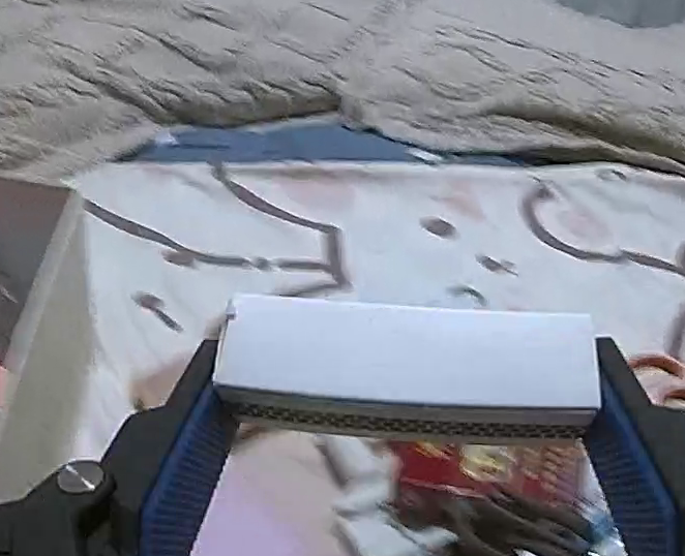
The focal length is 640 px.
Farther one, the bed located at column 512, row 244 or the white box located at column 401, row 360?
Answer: The bed is farther.
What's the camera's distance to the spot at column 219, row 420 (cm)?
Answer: Somewhere near 10.7 centimetres.
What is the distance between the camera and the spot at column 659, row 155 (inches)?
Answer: 21.3 inches, roughly.
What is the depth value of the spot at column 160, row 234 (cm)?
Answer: Looks like 47.0 centimetres.
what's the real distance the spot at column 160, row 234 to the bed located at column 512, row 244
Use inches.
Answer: That's roughly 10.7 inches.
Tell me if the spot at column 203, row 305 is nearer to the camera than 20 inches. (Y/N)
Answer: Y.
